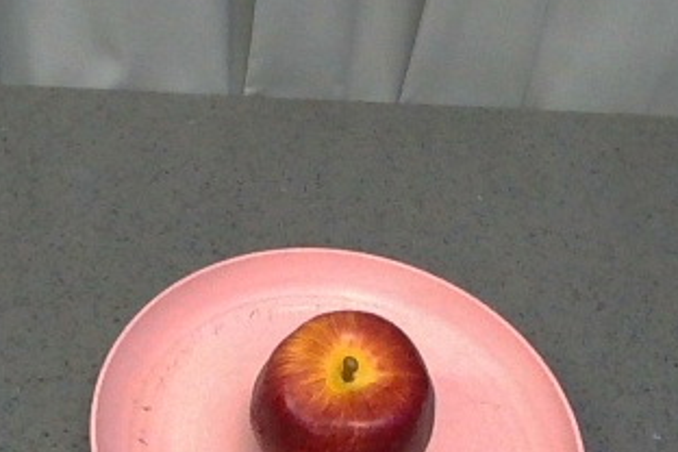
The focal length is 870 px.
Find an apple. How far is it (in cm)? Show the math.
Position in the image: (346, 390)
Edges: (261, 449), (424, 367)
Apparent size = sqrt((424 - 261)^2 + (449 - 367)^2) = 182 px
Real size: about 7.7 cm
Distance from the camera = focal length * real size / apparent size = 870 * 7.7 / 182 = 36.8 cm
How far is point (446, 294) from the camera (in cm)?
47.7
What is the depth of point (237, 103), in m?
0.694
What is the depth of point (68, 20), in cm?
67.9
